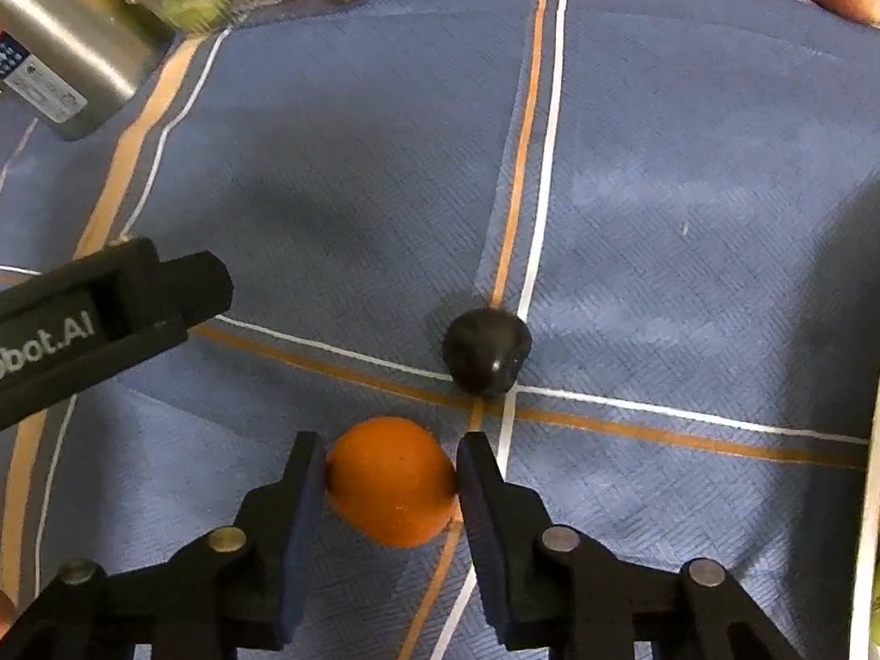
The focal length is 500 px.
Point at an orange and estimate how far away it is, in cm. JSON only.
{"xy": [390, 477], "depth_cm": 11.5}
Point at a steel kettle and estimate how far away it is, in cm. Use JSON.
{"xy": [66, 45], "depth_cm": 23.0}
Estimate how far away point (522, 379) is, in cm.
14.9
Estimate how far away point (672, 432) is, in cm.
12.8
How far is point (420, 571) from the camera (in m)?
0.140
